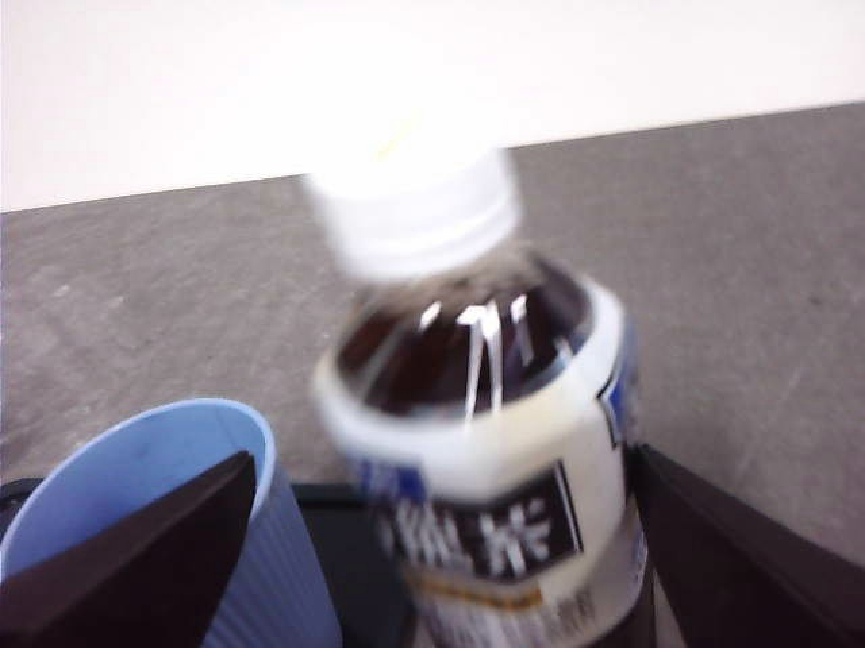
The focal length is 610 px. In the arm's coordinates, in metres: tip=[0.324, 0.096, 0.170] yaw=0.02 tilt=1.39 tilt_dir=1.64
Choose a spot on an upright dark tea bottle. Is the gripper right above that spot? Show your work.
Upright dark tea bottle: at (473, 407)
Spot straight below the gripper: (448, 468)
Gap right in the picture ≈ 0.011 m
Gap up in the picture ≈ -0.016 m (measured in the arm's xy plane; from this camera angle, the point appears above the landing spot)
Picture right, in the arm's axes = (cos(yaw), sin(yaw)) = (cos(0.02), sin(0.02)) = (1.000, 0.020)
Picture up, in the arm's axes = (-sin(yaw), cos(yaw)) = (-0.020, 1.000)
Move = gap right · picture right + gap up · picture up = 0.011 · (1.000, 0.020) + (-0.016) · (-0.020, 1.000) = (0.011, -0.016) m
New position = tip + move = (0.324, 0.096) + (0.011, -0.016) = (0.335, 0.080) m
Length of the move = √(0.011² + (-0.016)²) = 0.019 m
Lined up (within 0.02 m)? 0.019 < 0.02, so yes
